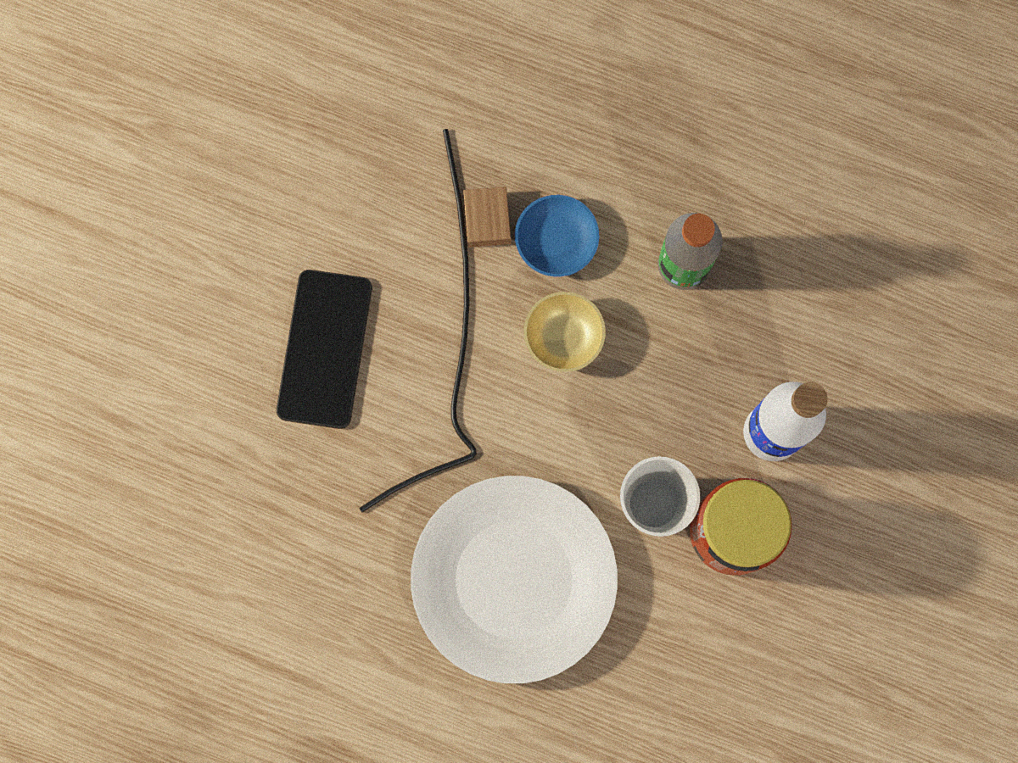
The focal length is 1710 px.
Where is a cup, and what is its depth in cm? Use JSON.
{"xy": [660, 496], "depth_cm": 172.6}
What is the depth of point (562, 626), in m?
1.703
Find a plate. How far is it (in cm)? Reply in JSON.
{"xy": [513, 579], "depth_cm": 171.4}
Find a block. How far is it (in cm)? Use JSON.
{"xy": [487, 216], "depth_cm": 175.3}
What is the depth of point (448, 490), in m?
1.733
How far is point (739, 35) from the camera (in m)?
1.807
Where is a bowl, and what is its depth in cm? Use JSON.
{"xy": [556, 236], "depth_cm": 177.0}
